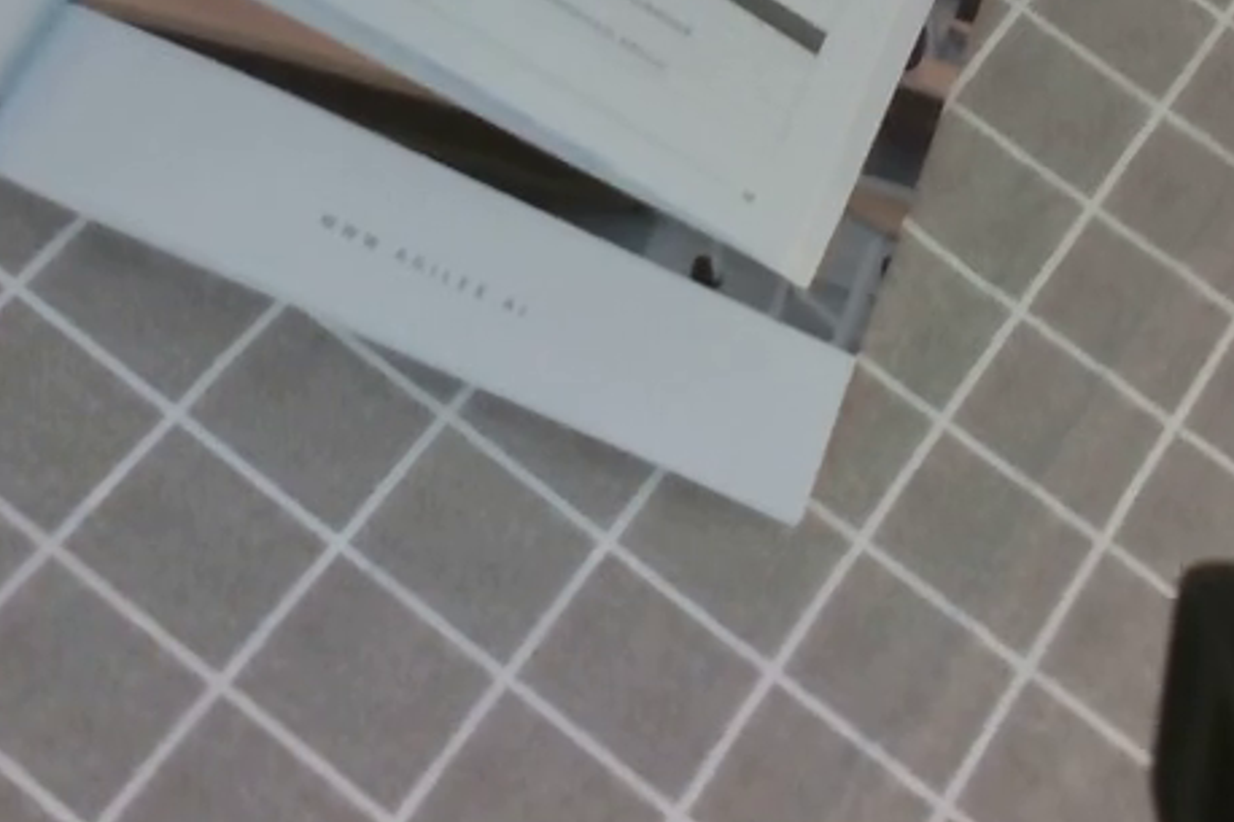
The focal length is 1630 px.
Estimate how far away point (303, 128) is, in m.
0.396
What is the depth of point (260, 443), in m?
0.382
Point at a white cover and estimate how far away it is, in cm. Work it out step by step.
Location: (405, 265)
Edge pixels: (23, 84), (828, 436)
Apparent size = sqrt((828 - 23)**2 + (436 - 84)**2) = 879 px
Actual size ~ 21.1 cm
Depth = focal length * actual size / apparent size = 1630 * 21.1 / 879 = 39.1 cm
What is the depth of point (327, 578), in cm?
37.4
